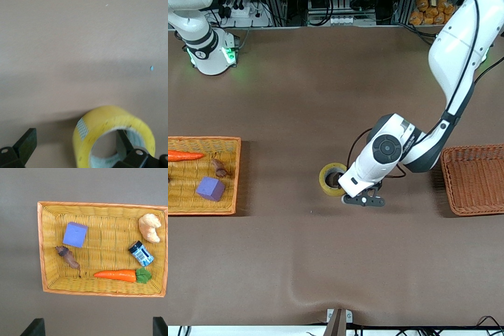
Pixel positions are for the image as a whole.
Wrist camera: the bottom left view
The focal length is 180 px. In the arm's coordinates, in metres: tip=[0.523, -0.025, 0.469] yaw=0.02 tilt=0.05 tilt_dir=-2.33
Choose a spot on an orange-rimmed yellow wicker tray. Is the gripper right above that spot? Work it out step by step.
Orange-rimmed yellow wicker tray: at (103, 206)
Spot straight below the gripper: (112, 249)
Error right in the picture ≈ -0.022 m
Error up in the picture ≈ 0.137 m
Picture right, in the arm's axes = (cos(yaw), sin(yaw)) = (cos(0.02), sin(0.02)) = (1.000, 0.020)
Picture up, in the arm's axes = (-sin(yaw), cos(yaw)) = (-0.020, 1.000)
Move = error right × picture right + error up × picture up = -0.022 × (1.000, 0.020) + 0.137 × (-0.020, 1.000) = (-0.025, 0.137) m
Goal = tip + move = (0.523, -0.025) + (-0.025, 0.137) = (0.498, 0.112) m
Distance to move = √((-0.025)² + 0.137²) = 0.139 m
Lined up (within 0.02 m)? 0.139 ≥ 0.02, so no
